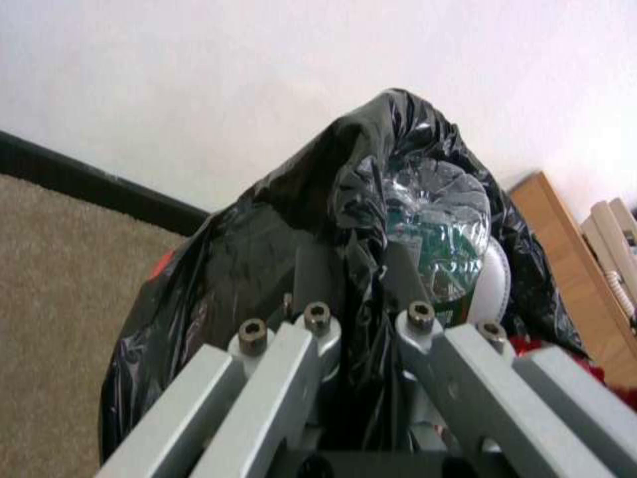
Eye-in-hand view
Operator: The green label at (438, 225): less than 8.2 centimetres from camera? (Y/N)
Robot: N.
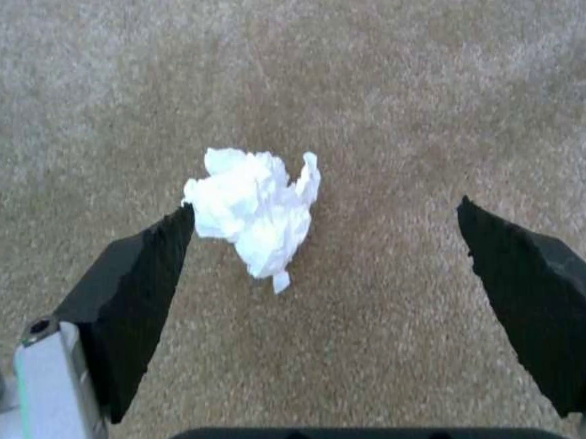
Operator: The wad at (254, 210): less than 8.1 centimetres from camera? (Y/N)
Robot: N.
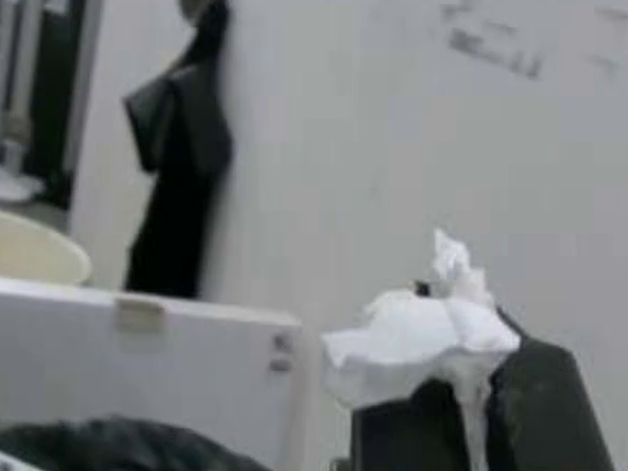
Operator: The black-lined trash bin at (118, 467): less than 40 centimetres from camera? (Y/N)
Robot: Y.
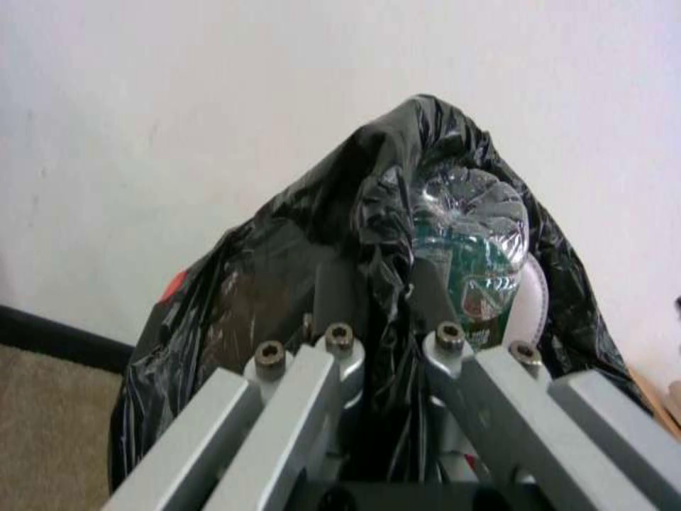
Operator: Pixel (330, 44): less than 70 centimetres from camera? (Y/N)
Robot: Y.
